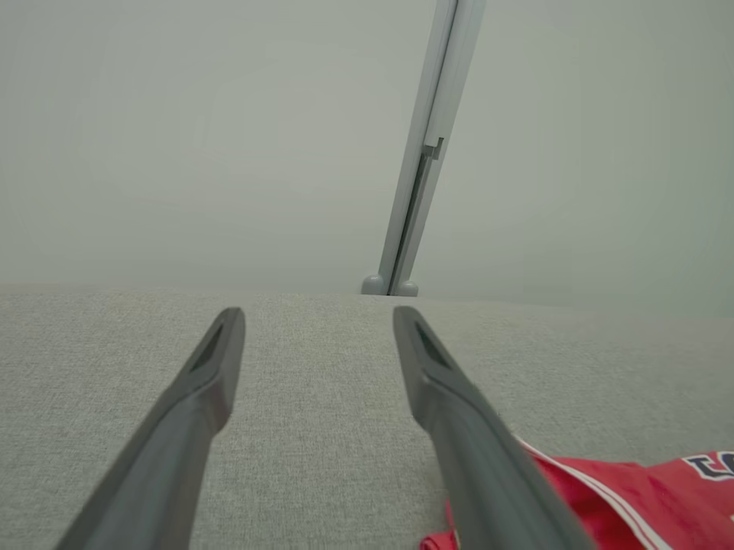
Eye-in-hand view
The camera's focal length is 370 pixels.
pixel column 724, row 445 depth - 28 centimetres
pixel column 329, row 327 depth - 33 centimetres
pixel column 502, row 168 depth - 69 centimetres
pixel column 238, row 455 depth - 20 centimetres
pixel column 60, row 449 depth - 18 centimetres
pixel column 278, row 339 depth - 30 centimetres
